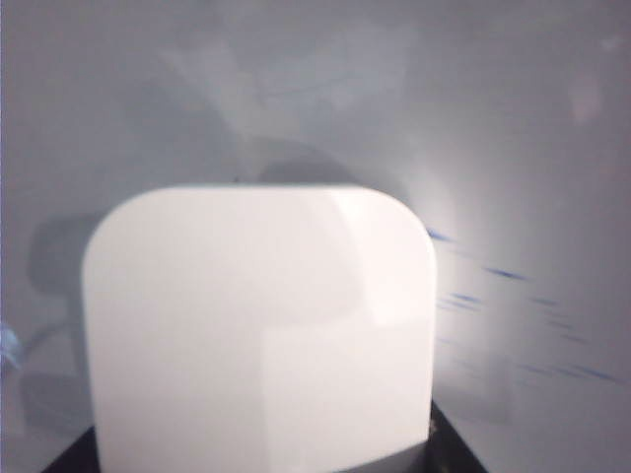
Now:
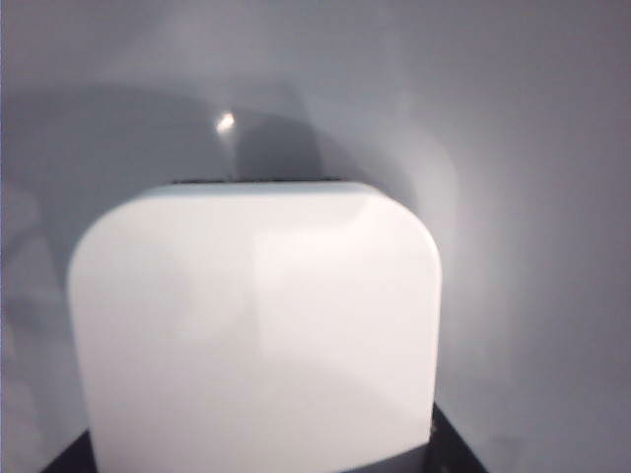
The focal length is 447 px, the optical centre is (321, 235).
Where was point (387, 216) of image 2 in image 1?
moved
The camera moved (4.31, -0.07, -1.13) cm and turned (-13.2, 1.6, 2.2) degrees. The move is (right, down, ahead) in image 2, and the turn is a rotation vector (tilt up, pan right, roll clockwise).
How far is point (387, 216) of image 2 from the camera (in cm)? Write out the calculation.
Match in image 1: it moved, so can't triangulate
Depth ≈ 7.4 cm
